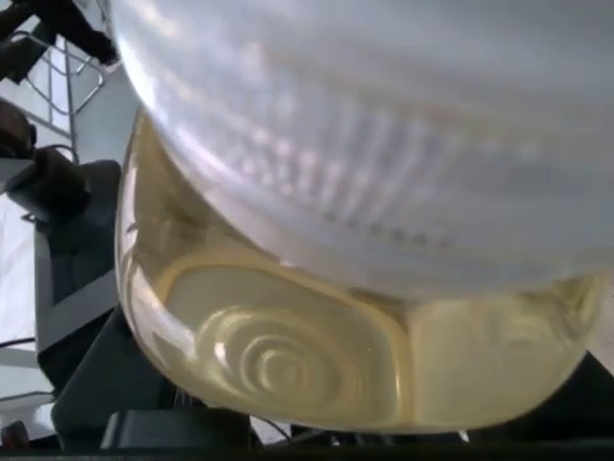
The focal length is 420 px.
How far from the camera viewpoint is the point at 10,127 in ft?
1.632

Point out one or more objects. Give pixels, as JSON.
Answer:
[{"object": "bottle", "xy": [352, 256]}]

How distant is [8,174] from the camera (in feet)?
1.675

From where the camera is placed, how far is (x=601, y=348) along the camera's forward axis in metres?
0.306

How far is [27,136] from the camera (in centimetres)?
52.7
